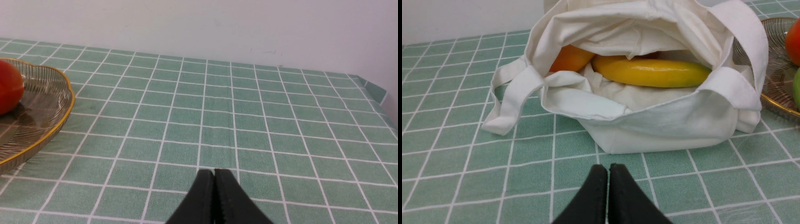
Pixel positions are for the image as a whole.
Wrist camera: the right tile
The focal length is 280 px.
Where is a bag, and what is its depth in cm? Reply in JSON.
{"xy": [657, 124], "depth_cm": 24.6}
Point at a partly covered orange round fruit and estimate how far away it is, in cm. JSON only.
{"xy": [570, 57], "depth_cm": 35.1}
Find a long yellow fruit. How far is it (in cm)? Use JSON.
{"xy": [651, 72], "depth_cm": 34.5}
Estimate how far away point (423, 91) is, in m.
0.426
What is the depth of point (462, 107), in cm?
39.0
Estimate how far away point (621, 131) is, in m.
0.265
